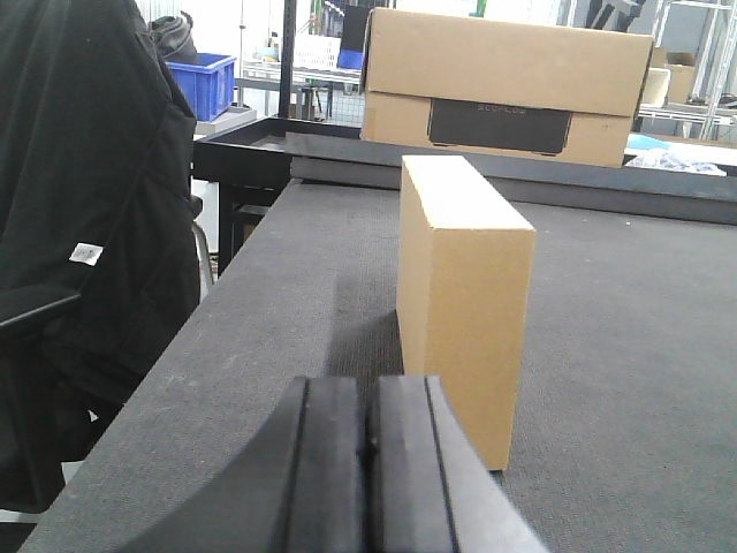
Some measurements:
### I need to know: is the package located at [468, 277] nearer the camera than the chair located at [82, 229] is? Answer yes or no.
Yes

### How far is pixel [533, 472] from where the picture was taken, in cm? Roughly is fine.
Its depth is about 34 centimetres.

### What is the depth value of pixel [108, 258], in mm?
It's about 851 millimetres away.

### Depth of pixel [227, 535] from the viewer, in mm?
Depth: 70 millimetres.

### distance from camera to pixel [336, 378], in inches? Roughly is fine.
The camera is 4 inches from pixel [336, 378].

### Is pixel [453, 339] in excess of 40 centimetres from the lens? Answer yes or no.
No

